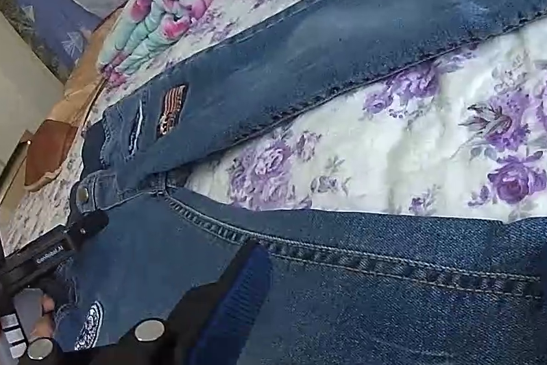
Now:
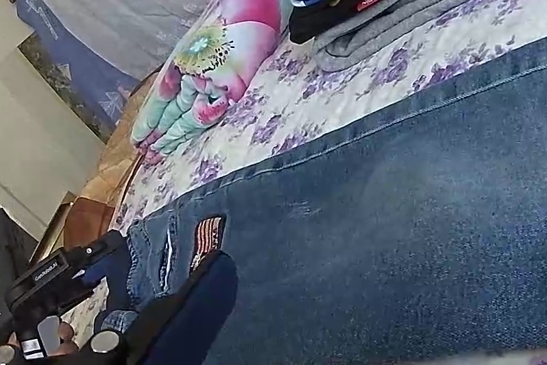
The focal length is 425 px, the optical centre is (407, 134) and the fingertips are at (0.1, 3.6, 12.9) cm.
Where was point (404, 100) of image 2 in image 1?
out of view
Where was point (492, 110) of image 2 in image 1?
out of view
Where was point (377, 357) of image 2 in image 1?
[285, 116]
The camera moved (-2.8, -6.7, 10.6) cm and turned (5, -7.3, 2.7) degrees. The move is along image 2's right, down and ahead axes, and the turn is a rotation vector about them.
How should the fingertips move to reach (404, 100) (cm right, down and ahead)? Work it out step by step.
In image 1: out of view, so can't triangulate
Depth by eye ~ 24.0 cm
Right of the camera = (x - centre x) * depth / focal length = (404 - 407) * 24.0 / 425 = -0.2 cm
Down from the camera = (y - centre y) * depth / focal length = (100 - 134) * 24.0 / 425 = -1.9 cm
From the fingertips = (right, down, depth) - fingertips = (-0.2, -1.9, 24.0) - (0.1, 3.6, 12.9) = (-0.3, -5.5, 11.1) cm
Is that point where the fingertips would close? no
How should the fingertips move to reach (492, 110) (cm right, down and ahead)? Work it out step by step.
In image 1: out of view, so can't triangulate
Depth by eye ~ 18.8 cm
Right of the camera = (x - centre x) * depth / focal length = (492 - 407) * 18.8 / 425 = 3.8 cm
Down from the camera = (y - centre y) * depth / focal length = (110 - 134) * 18.8 / 425 = -1.1 cm
From the fingertips = (right, down, depth) - fingertips = (3.8, -1.1, 18.8) - (0.1, 3.6, 12.9) = (3.7, -4.7, 5.9) cm
Is that point where the fingertips would close? no
